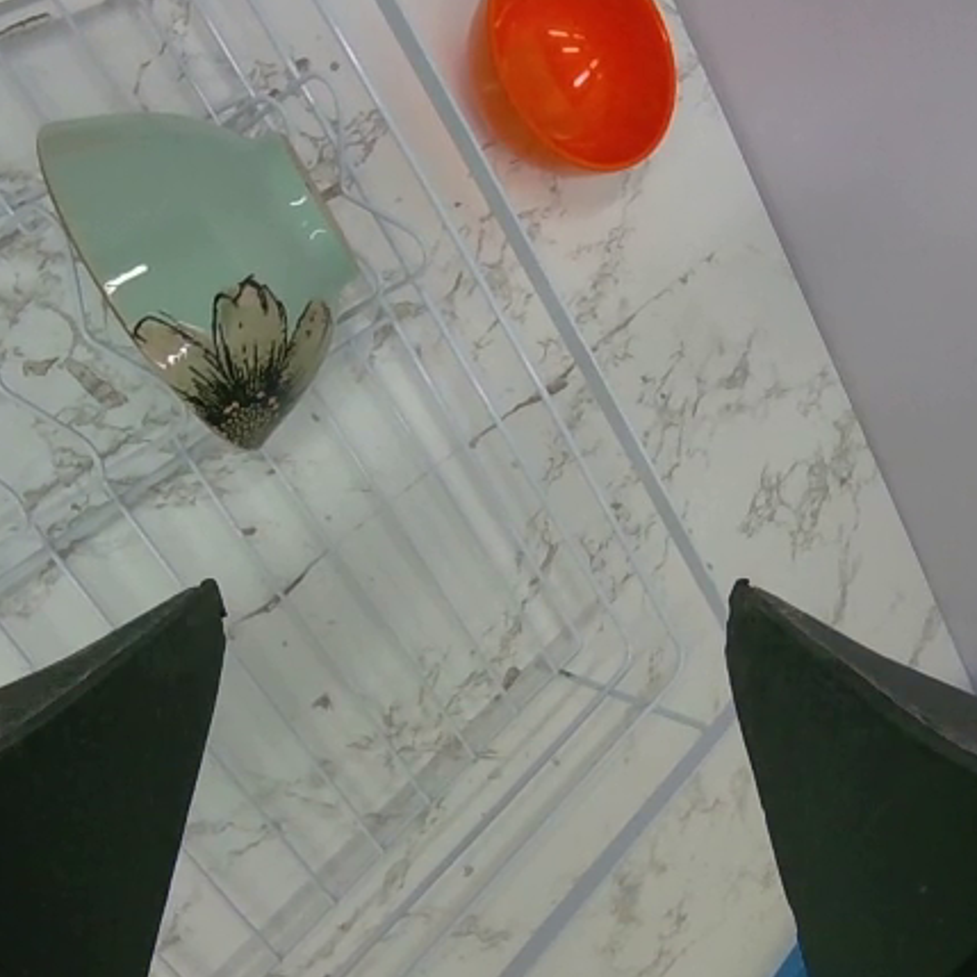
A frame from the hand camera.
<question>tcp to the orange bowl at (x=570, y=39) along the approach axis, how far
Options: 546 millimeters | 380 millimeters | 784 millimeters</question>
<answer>380 millimeters</answer>
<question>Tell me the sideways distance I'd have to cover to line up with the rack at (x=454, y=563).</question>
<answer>left: 11 millimeters</answer>
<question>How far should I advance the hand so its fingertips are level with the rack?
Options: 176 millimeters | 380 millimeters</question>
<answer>176 millimeters</answer>
